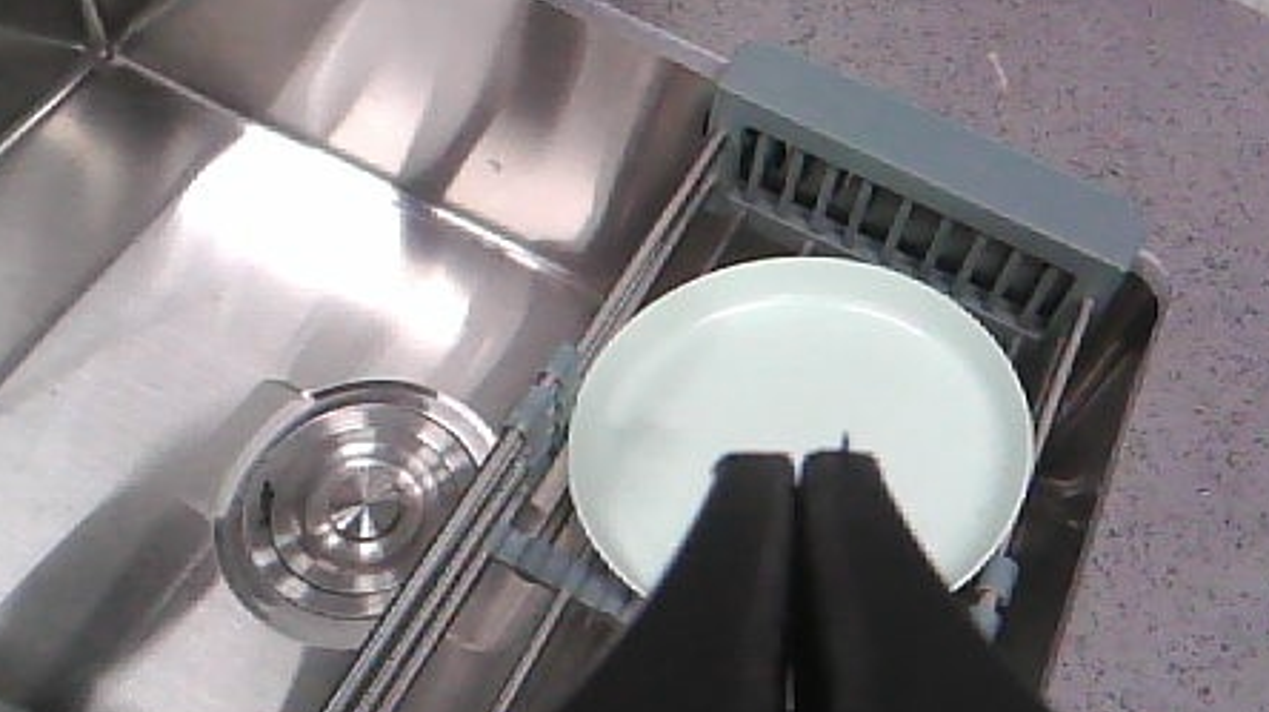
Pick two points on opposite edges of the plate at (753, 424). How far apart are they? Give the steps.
True span ≈ 18.1 cm
Edge pixels: (571, 429), (1031, 417)
Apparent span = √((1031 - 571)² + (429 - 417)²) = 460 px
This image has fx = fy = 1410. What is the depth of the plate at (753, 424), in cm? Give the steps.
Distance = focal length × true span / apparent span = 1410 × 18.1 / 460 = 55.5 cm
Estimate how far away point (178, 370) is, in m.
0.710
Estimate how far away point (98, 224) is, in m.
0.746
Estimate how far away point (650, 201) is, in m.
0.701
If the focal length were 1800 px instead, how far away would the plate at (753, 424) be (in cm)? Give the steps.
Distance = focal length × true span / apparent span = 1800 × 18.1 / 460 = 70.8 cm
